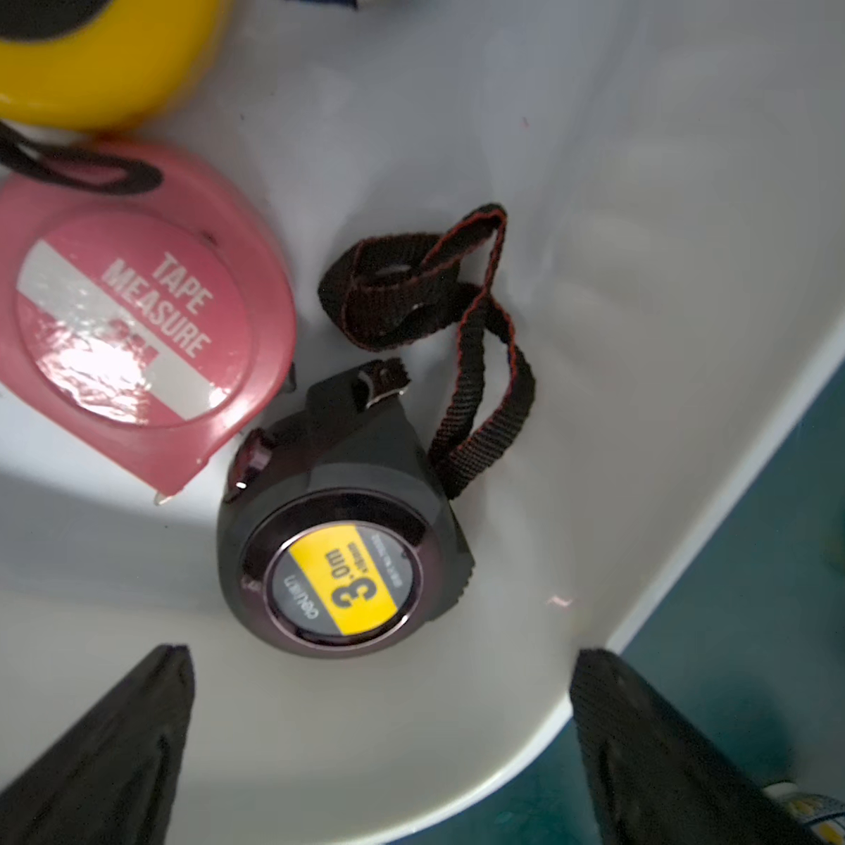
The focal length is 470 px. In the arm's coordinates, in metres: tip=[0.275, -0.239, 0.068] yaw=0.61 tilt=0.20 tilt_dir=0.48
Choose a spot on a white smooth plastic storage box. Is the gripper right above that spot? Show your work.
White smooth plastic storage box: at (731, 160)
Where the gripper would land: (368, 599)
Gap right in the picture ≈ 0.068 m
Gap up in the picture ≈ 0.087 m
Picture right, in the arm's axes = (cos(yaw), sin(yaw)) = (cos(0.61), sin(0.61)) = (0.820, 0.573)
Picture up, in the arm's axes = (-sin(yaw), cos(yaw)) = (-0.573, 0.820)
Move = gap right * picture right + gap up * picture up = 0.068 * (0.820, 0.573) + 0.087 * (-0.573, 0.820) = (0.006, 0.110) m
Target = tip + move = (0.275, -0.239) + (0.006, 0.110) = (0.281, -0.129) m
Distance to move = sqrt(0.006^2 + 0.110^2) = 0.110 m
Lined up (within 0.02 m)? 0.110 >= 0.02, so no
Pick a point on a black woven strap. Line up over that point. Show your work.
Black woven strap: at (393, 289)
Where the gripper would land: (368, 599)
Gap right in the picture ≈ 0.011 m
Gap up in the picture ≈ 0.062 m
Picture right, in the arm's axes = (cos(yaw), sin(yaw)) = (cos(0.61), sin(0.61)) = (0.820, 0.573)
Picture up, in the arm's axes = (-sin(yaw), cos(yaw)) = (-0.573, 0.820)
Move = gap right * picture right + gap up * picture up = 0.011 * (0.820, 0.573) + 0.062 * (-0.573, 0.820) = (-0.027, 0.057) m
Target = tip + move = (0.275, -0.239) + (-0.027, 0.057) = (0.248, -0.182) m
Distance to move = sqrt((-0.027)^2 + 0.057^2) = 0.063 m
Lined up before moving (within 0.02 m)? 0.063 >= 0.02, so no
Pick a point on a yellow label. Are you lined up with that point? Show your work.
Yellow label: at (332, 555)
Where the gripper would land: (368, 599)
Gap right in the picture ≈ -0.008 m
Gap up in the picture ≈ 0.014 m
Picture right, in the arm's axes = (cos(yaw), sin(yaw)) = (cos(0.61), sin(0.61)) = (0.820, 0.573)
Picture up, in the arm's axes = (-sin(yaw), cos(yaw)) = (-0.573, 0.820)
Move = gap right * picture right + gap up * picture up = -0.008 * (0.820, 0.573) + 0.014 * (-0.573, 0.820) = (-0.015, 0.007) m
Target = tip + move = (0.275, -0.239) + (-0.015, 0.007) = (0.260, -0.232) m
Distance to move = sqrt((-0.015)^2 + 0.007^2) = 0.017 m
Lined up (within 0.02 m)? 0.017 < 0.02, so yes
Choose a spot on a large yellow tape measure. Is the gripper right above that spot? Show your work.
Large yellow tape measure: at (83, 65)
Where the gripper would land: (368, 599)
Gap right in the picture ≈ -0.038 m
Gap up in the picture ≈ 0.099 m
Picture right, in the arm's axes = (cos(yaw), sin(yaw)) = (cos(0.61), sin(0.61)) = (0.820, 0.573)
Picture up, in the arm's axes = (-sin(yaw), cos(yaw)) = (-0.573, 0.820)
Move = gap right * picture right + gap up * picture up = -0.038 * (0.820, 0.573) + 0.099 * (-0.573, 0.820) = (-0.088, 0.059) m
Target = tip + move = (0.275, -0.239) + (-0.088, 0.059) = (0.187, -0.180) m
Distance to move = sqrt((-0.088)^2 + 0.059^2) = 0.106 m
Lined up (within 0.02 m)? 0.106 >= 0.02, so no
